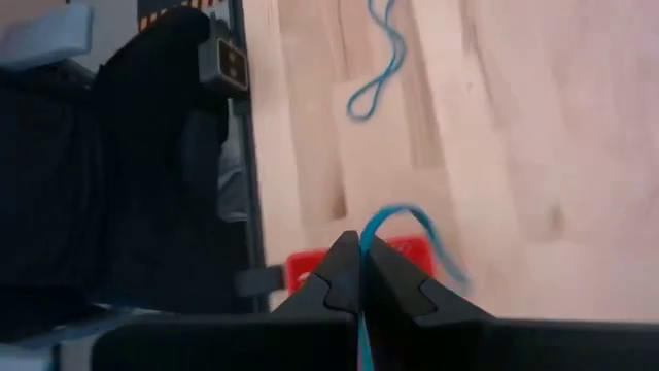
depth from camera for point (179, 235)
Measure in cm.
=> Around 63.0 centimeters
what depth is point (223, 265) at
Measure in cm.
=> Around 65.2 centimeters
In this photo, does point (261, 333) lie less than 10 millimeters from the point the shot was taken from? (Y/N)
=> N
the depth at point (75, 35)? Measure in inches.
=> Around 22.5 inches
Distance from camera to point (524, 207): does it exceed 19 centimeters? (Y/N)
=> Y
